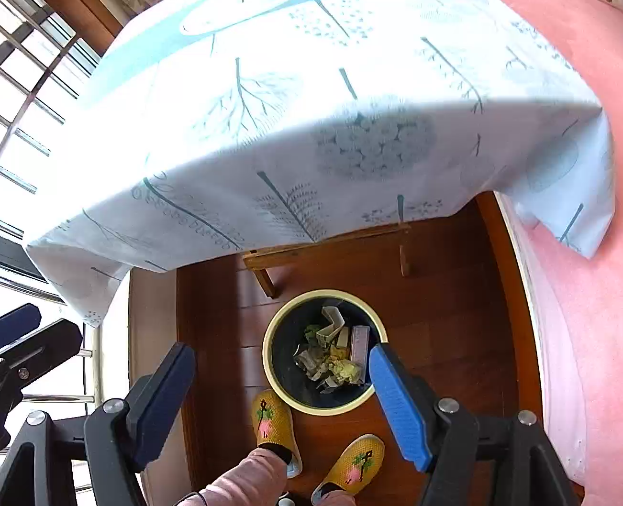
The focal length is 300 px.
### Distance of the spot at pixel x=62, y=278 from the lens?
It's 307 mm away.

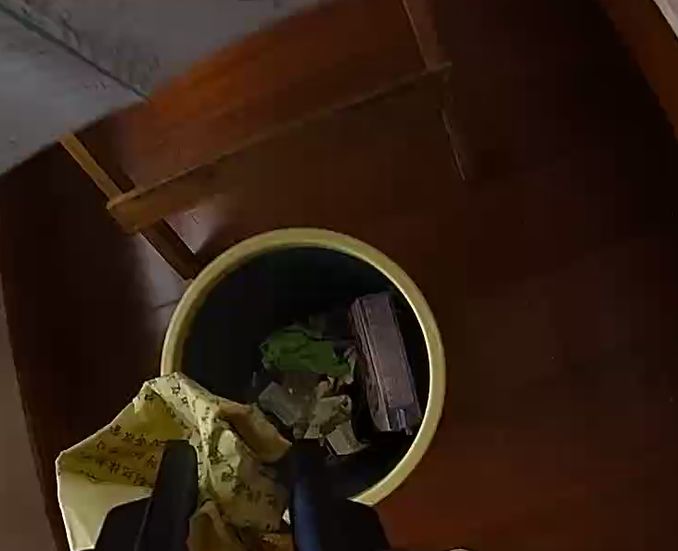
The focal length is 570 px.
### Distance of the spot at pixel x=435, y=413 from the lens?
It's 398 mm away.

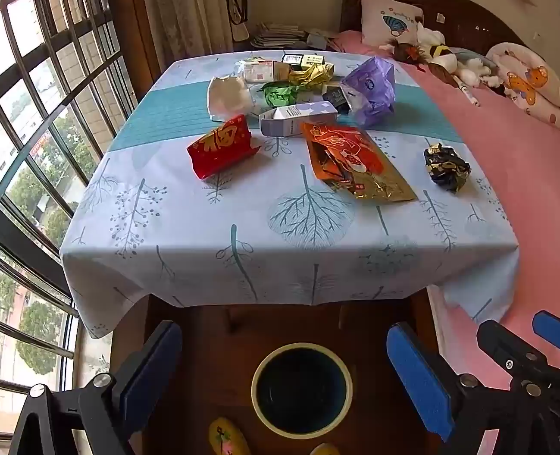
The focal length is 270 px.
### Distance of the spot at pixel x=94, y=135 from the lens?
It's 645 mm away.

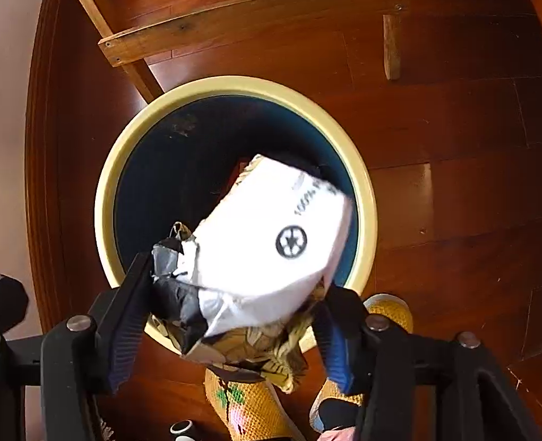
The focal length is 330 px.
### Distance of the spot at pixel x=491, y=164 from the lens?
It's 405 mm away.

